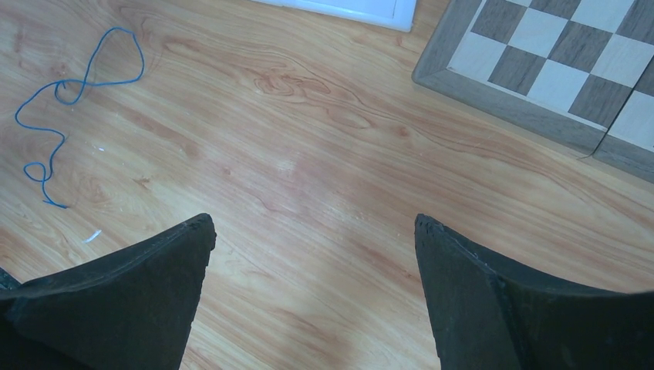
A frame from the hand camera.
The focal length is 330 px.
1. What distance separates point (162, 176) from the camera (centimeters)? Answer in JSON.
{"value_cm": 37}
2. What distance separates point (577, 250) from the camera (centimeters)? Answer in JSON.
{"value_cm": 26}
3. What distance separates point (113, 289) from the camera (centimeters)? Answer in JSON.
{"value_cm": 8}
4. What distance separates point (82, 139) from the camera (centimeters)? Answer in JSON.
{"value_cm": 41}
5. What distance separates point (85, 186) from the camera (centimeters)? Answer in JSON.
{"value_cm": 40}
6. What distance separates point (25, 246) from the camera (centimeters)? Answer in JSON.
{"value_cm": 43}
